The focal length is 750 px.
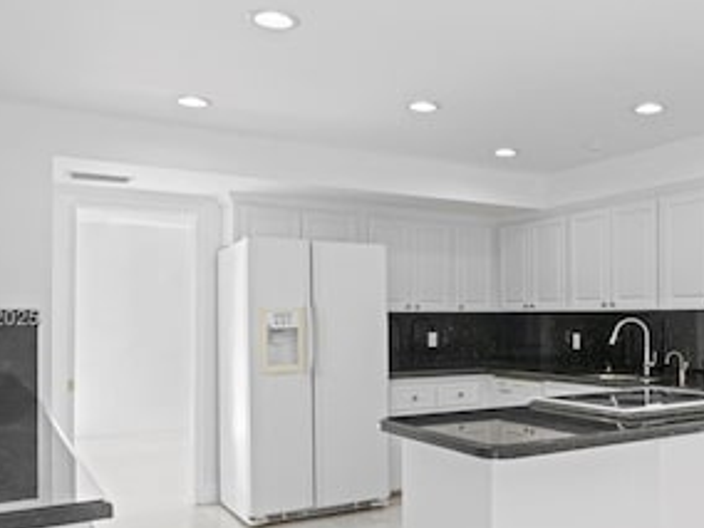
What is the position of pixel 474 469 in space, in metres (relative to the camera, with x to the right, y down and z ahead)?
(0.42, 0.70, 2.48)

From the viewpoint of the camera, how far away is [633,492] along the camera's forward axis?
2.59 meters

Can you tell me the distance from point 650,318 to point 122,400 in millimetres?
6383

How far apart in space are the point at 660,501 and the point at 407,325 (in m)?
3.59

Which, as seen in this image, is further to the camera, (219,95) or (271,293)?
(271,293)

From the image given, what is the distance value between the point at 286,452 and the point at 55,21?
9.22 feet

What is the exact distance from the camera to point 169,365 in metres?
9.62

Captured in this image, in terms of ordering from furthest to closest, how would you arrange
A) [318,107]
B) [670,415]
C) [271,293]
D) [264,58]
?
[271,293] → [318,107] → [264,58] → [670,415]

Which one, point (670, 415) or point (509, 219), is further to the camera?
point (509, 219)

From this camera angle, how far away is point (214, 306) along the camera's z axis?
566 cm

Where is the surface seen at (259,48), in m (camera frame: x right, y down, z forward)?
(-0.34, -0.86, 3.27)

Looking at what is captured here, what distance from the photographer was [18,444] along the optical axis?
8.50 ft

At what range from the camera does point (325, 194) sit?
5.23 meters

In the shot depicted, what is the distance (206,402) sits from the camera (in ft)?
18.4

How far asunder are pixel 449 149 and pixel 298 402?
6.24 feet

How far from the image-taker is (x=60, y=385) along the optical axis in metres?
5.12

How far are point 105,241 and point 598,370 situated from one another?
20.7 feet

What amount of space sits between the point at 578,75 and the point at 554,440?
5.90ft

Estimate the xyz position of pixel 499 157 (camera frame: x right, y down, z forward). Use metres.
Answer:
(1.01, -0.72, 5.07)

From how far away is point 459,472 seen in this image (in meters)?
2.56

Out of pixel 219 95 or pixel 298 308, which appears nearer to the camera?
pixel 219 95

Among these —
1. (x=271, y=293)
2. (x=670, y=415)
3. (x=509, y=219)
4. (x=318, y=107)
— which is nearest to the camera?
(x=670, y=415)

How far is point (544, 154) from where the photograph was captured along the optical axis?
4932 millimetres
